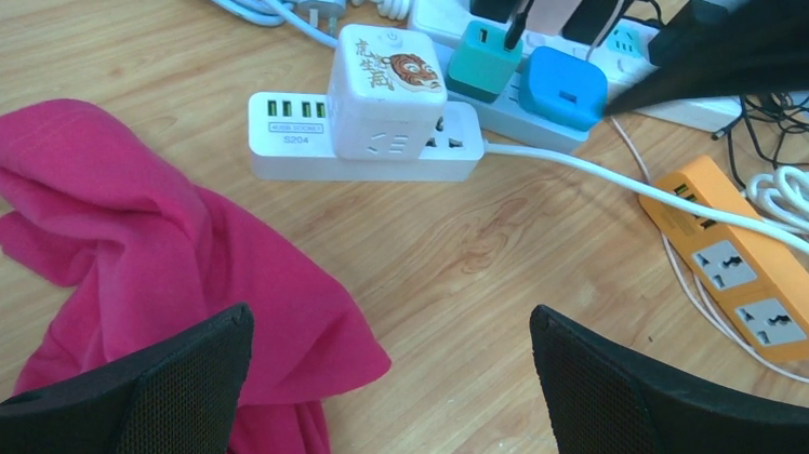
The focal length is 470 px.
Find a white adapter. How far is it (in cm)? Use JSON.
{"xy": [387, 87], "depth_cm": 24.7}
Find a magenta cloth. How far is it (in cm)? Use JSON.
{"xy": [114, 227], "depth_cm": 19.9}
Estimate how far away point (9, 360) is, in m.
0.246
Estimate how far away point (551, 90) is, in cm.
34.4
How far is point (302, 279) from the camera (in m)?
0.249
